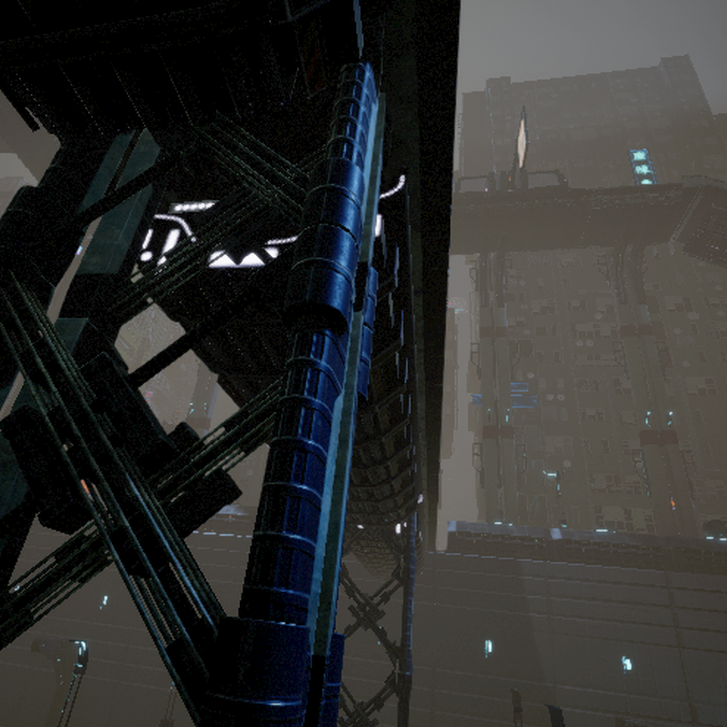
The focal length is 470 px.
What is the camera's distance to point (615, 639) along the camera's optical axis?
23903 millimetres

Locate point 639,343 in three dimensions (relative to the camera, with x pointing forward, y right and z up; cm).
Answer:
(3854, 2142, 133)

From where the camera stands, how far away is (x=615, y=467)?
39.6m

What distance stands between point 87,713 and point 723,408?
169ft

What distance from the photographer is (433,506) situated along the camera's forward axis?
19593mm

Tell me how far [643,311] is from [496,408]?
46.9 ft

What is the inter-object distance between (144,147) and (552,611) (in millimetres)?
27966

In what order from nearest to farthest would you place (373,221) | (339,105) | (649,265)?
(339,105) → (373,221) → (649,265)

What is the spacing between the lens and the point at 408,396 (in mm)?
9442

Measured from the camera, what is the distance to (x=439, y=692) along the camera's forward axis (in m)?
23.4

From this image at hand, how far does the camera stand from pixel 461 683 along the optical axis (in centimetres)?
2347

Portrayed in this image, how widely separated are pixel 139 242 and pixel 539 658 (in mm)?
27697

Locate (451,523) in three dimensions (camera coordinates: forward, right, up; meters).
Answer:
(29.10, 5.41, -10.09)

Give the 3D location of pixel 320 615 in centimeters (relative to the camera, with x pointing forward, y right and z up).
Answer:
(267, -26, -151)

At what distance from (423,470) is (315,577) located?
13.9 metres

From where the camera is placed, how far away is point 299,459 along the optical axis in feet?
7.83

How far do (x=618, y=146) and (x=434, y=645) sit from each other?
5863 centimetres

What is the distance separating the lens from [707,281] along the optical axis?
159 feet

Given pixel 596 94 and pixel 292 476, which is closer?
pixel 292 476

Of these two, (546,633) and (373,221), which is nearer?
(373,221)

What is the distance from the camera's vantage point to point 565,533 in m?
27.8

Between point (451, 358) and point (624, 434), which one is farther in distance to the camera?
point (451, 358)

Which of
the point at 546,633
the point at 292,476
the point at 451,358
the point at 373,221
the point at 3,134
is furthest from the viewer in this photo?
the point at 451,358
